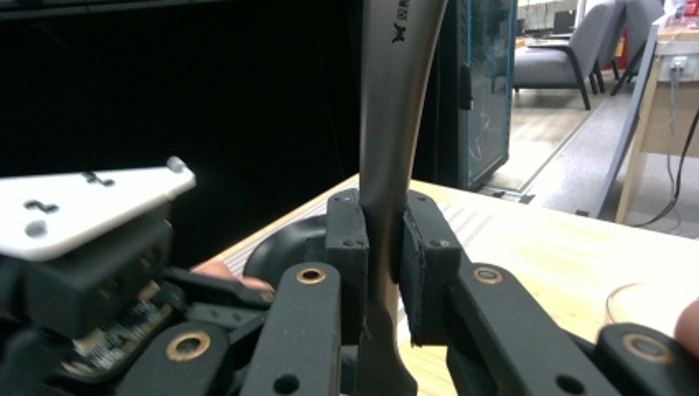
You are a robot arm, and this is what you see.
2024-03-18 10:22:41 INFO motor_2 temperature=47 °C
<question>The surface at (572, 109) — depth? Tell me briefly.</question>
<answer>Approximately 2.92 metres.</answer>
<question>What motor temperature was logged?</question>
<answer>47 °C</answer>
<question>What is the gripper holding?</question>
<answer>A shiny metal utensil handle</answer>
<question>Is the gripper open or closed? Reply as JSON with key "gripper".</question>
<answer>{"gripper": "closed"}</answer>
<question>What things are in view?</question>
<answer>Metal utensil, gripper, wooden table, grey chairs, fingers</answer>
